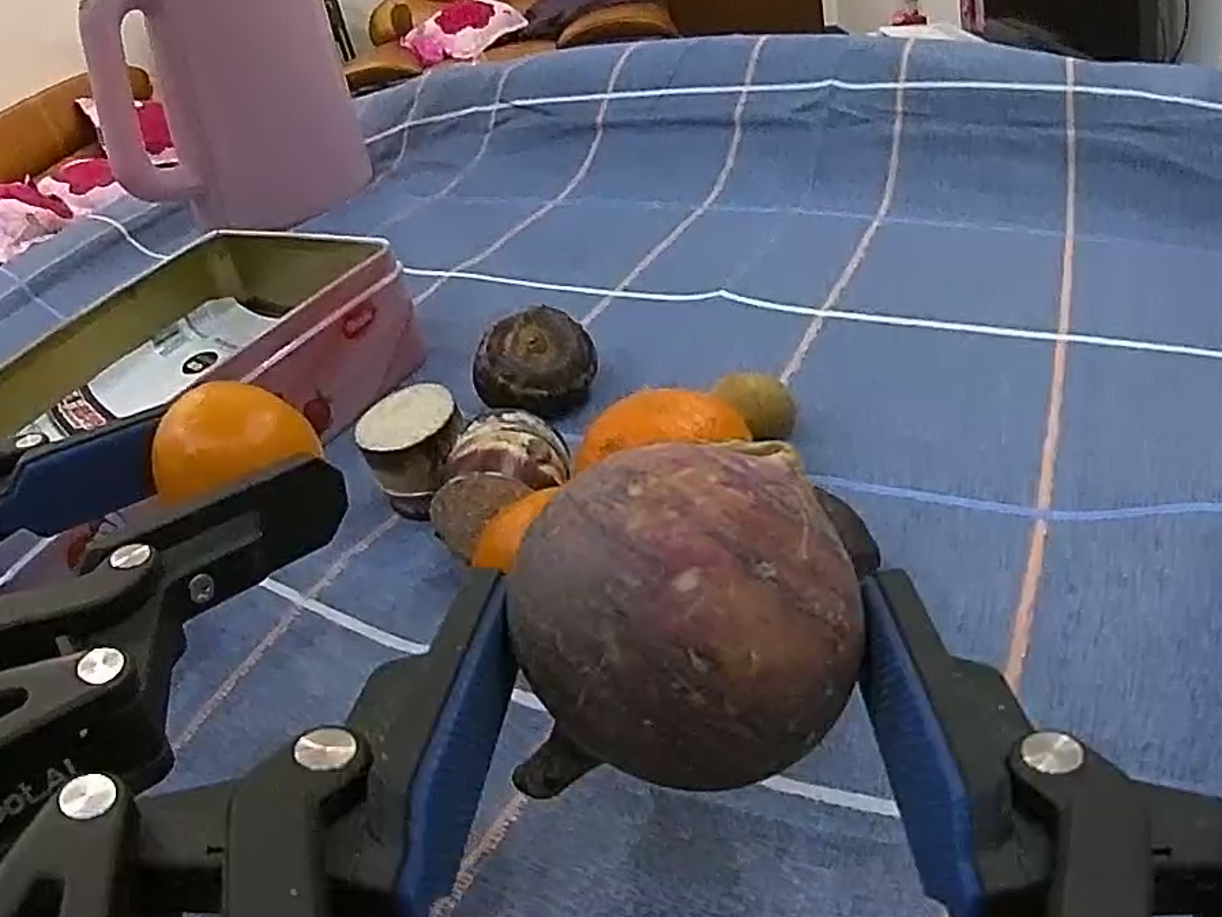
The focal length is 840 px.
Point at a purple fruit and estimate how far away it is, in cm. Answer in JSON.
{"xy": [690, 634], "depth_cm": 9.1}
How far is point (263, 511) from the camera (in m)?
0.133
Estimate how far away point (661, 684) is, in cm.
9.1
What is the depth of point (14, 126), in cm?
217.8
